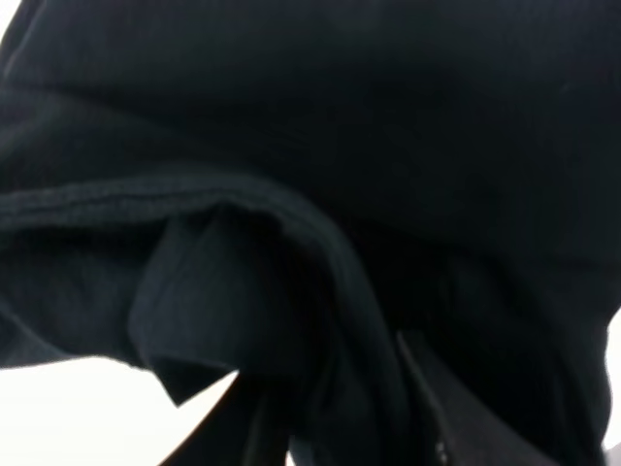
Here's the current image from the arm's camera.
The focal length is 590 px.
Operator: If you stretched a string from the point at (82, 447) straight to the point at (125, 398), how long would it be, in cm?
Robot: about 3.3 cm
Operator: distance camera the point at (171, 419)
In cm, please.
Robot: about 27.9 cm
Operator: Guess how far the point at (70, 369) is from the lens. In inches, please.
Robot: about 10.7 in
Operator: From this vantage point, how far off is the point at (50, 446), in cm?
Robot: about 28.2 cm
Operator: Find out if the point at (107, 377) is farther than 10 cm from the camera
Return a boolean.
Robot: true
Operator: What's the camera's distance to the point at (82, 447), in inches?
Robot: about 11.1 in
